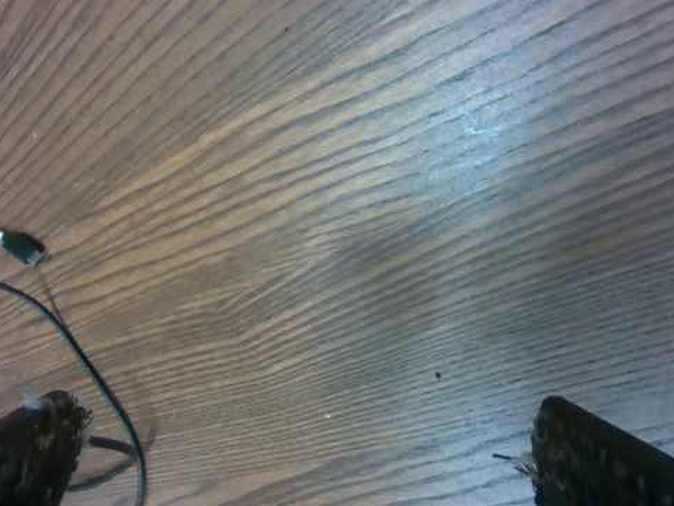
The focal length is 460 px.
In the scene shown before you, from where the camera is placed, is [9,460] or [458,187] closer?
[9,460]

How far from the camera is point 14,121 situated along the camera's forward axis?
0.25 m

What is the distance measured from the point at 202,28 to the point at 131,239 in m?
0.11

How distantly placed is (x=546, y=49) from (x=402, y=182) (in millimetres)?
65

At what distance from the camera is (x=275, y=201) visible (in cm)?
20.1

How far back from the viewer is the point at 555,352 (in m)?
0.17

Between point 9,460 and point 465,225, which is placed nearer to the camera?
point 9,460

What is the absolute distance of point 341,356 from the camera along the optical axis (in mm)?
205

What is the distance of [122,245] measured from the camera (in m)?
0.24

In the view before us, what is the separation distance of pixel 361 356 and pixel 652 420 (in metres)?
0.11

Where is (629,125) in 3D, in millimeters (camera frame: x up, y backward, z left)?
(41, -151, -95)

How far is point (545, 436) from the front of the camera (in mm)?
94

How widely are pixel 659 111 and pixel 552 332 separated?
81mm

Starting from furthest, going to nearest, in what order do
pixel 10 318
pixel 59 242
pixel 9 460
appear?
pixel 10 318
pixel 59 242
pixel 9 460

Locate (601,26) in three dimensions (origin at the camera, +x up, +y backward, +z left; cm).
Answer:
(7.3, -14.8, -8.4)

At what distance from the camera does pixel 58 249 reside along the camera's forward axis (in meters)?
0.26

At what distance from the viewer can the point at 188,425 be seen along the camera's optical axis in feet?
0.81
